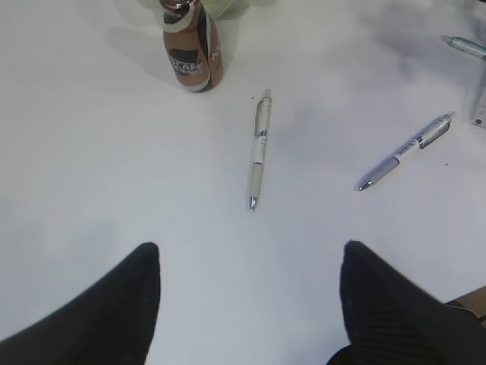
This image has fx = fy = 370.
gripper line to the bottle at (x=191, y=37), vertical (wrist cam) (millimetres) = up: 62
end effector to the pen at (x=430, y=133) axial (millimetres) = 310
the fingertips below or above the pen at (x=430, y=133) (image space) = below
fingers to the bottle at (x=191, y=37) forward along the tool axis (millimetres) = 279
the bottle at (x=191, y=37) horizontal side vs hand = left
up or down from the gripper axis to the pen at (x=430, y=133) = down
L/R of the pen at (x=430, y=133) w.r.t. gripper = right
